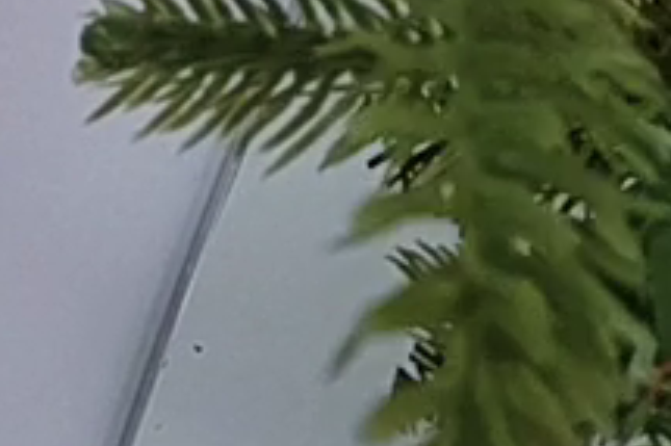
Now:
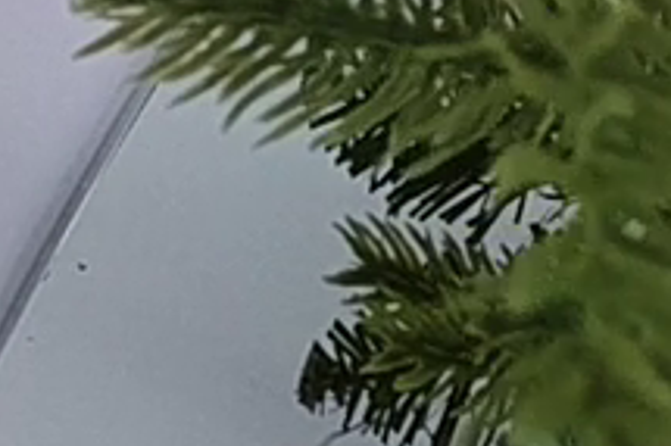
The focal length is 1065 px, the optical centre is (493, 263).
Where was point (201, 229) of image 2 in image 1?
[303, 297]
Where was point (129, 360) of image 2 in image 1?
[255, 434]
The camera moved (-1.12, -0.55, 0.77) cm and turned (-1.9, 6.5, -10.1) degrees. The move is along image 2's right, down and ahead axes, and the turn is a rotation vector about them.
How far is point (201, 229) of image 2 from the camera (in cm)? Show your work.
Same point in image 1: (303, 297)
Lens distortion: too large to triangulate
Estimated depth ≈ 52.3 cm
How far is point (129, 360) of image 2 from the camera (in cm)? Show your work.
Same point in image 1: (255, 434)
Lens distortion: too large to triangulate
Estimated depth ≈ 50.4 cm
